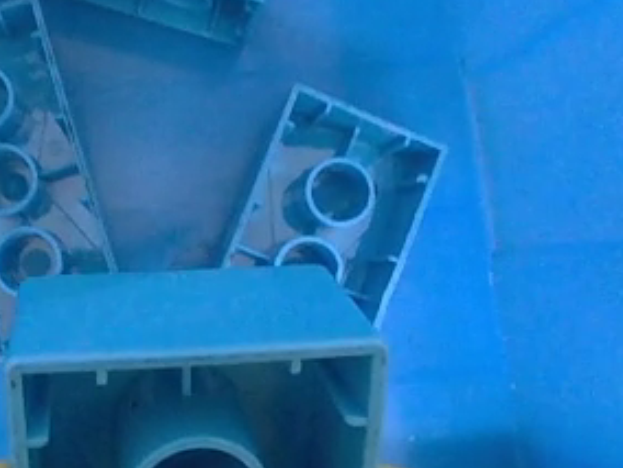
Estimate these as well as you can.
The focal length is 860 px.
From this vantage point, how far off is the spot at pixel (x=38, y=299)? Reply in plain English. I'd estimate 0.078 meters.
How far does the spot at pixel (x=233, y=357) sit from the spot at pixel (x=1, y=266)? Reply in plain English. Estimated: 0.100 meters.
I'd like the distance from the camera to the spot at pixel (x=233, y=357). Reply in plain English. It's 0.070 meters away.
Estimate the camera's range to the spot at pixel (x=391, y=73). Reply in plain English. Around 0.190 meters.
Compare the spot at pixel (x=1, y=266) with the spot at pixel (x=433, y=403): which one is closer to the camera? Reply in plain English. It's the spot at pixel (x=1, y=266).
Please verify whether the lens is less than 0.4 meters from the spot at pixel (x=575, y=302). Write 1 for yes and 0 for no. 1
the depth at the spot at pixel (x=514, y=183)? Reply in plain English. That's 0.178 meters.
